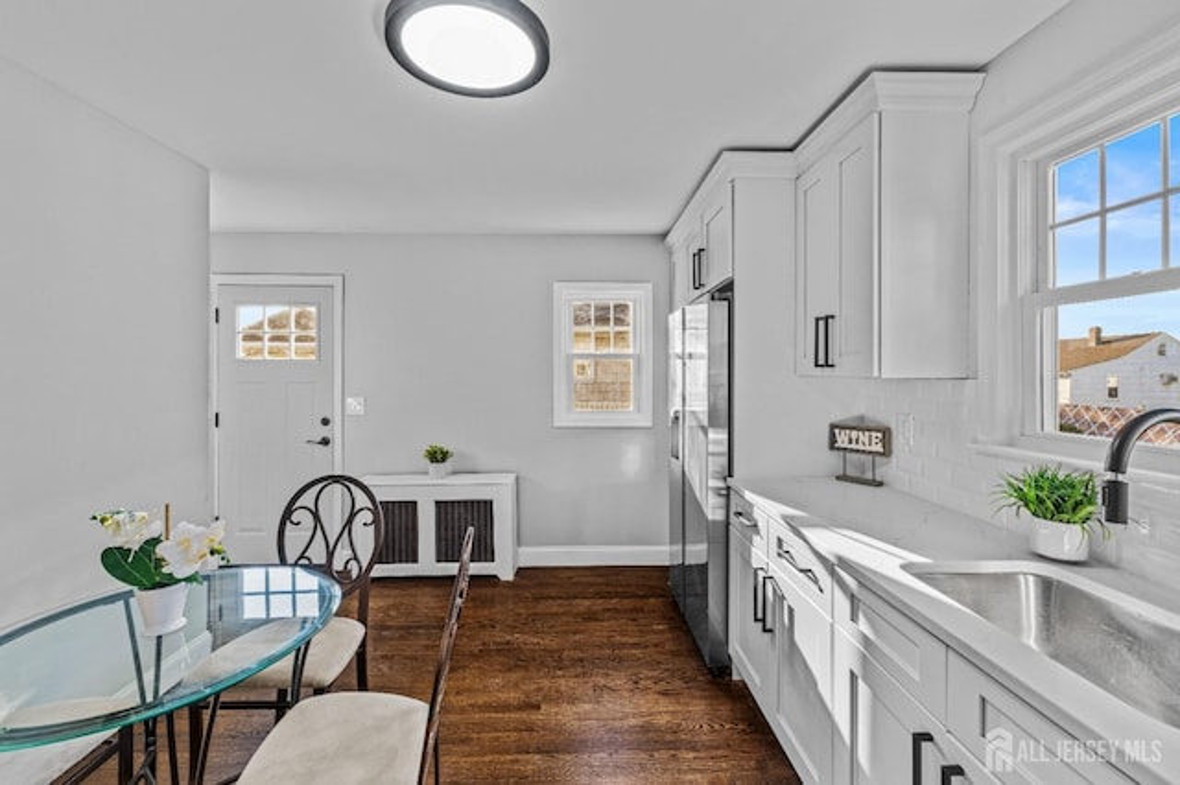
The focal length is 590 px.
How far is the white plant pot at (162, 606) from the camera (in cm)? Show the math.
Edges: (161, 587), (161, 636)
Real size ≈ 12.9 cm
Size in the image = 636 - 587 = 49 px
Depth = focal length · real size / size in the image = 590 · 12.9 / 49 = 155.3 cm
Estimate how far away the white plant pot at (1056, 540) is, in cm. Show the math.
Edges: (1029, 535), (1090, 544)
Real size ≈ 15.9 cm
Size in the image = √((1090 - 1029)² + (544 - 535)²) = 62 px
Depth = focal length · real size / size in the image = 590 · 15.9 / 62 = 151.3 cm
